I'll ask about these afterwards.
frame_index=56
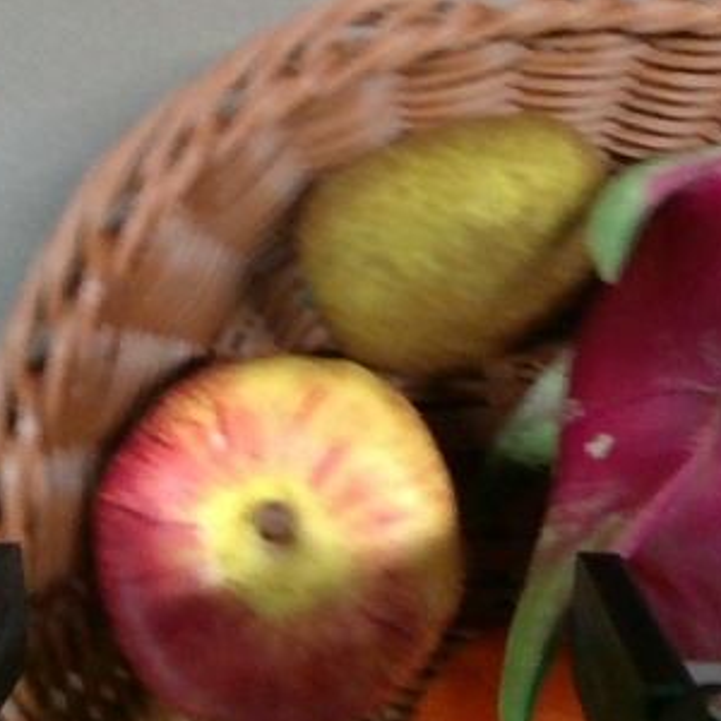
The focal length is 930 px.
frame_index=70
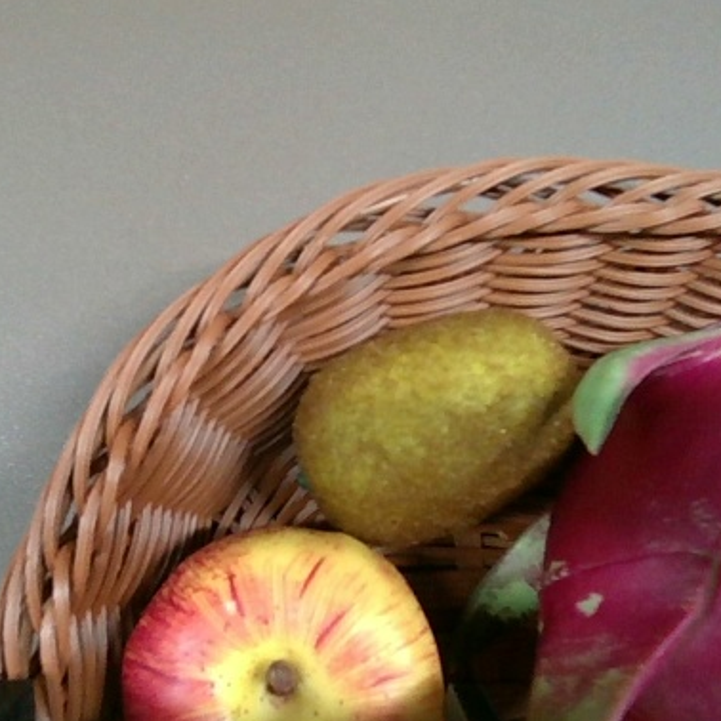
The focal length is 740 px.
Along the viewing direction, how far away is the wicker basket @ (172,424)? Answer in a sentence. The distance between the lens and the wicker basket @ (172,424) is 6.1 inches.
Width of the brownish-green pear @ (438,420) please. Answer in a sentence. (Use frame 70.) A grasp on the brownish-green pear @ (438,420) requires a jaw opening of about 2.6 inches.
